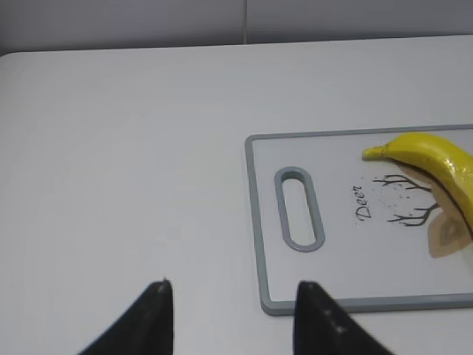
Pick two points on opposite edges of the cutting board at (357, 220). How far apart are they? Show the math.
Physical size ≈ 20.1 cm
Edge pixels: (253, 225), (461, 216)
Size in the image = √((461 - 253)² + (225 - 216)²) = 208 px
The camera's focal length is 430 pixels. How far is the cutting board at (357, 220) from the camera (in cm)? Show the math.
Distance = focal length · physical size / size in the image = 430 · 20.1 / 208 = 41.6 cm
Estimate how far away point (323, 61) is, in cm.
62.6
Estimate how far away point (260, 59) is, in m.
0.637
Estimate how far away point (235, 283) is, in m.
0.389
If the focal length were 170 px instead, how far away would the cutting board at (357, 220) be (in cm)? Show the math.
Distance = focal length · physical size / size in the image = 170 · 20.1 / 208 = 16.4 cm
